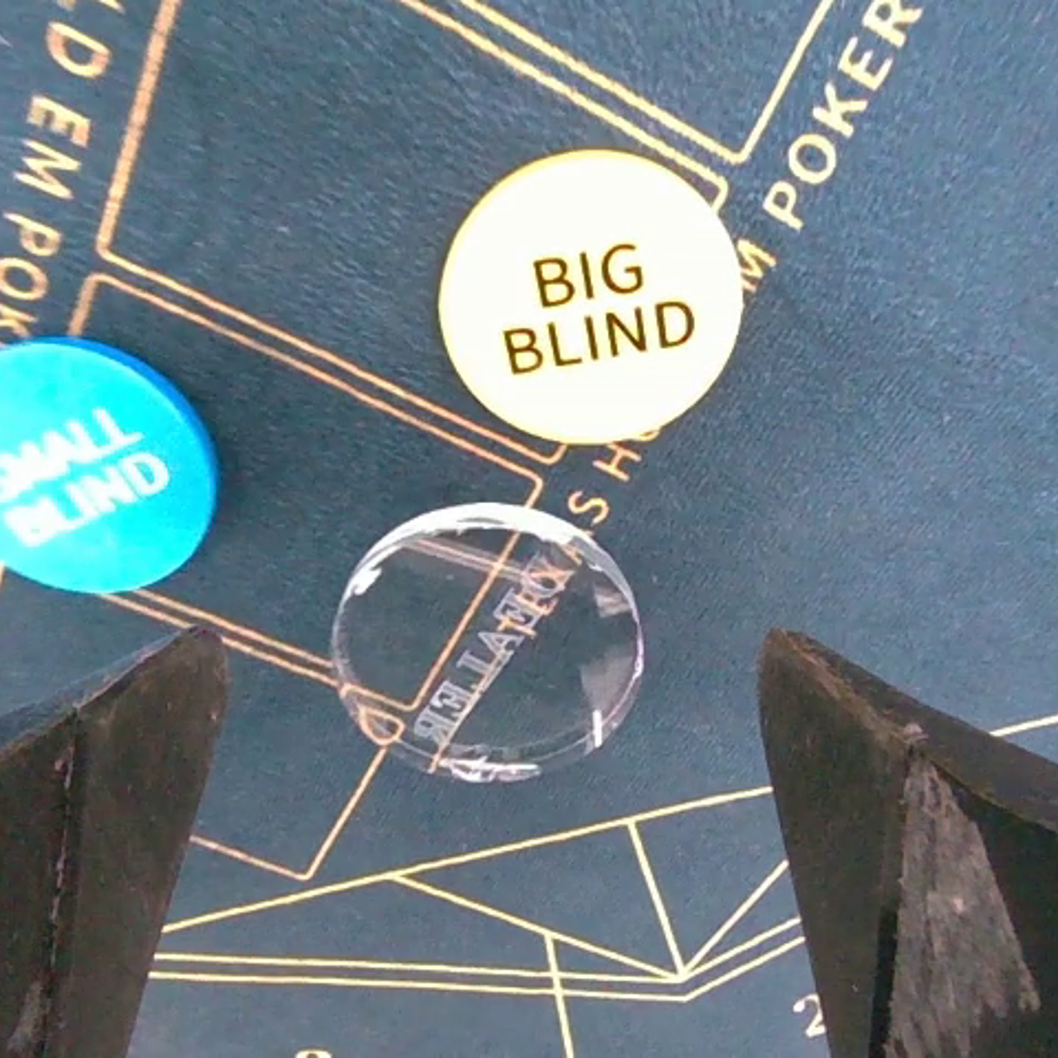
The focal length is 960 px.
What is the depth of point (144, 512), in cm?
17.8
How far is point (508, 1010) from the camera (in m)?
0.261
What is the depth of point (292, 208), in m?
0.158
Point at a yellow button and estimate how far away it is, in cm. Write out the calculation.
Location: (589, 307)
Edges: (441, 296), (741, 296)
Span in the image = 741 - 441 = 300 px
Real span ≈ 5.0 cm
Depth = focal length · real span / span in the image = 960 · 5.0 / 300 = 16.0 cm
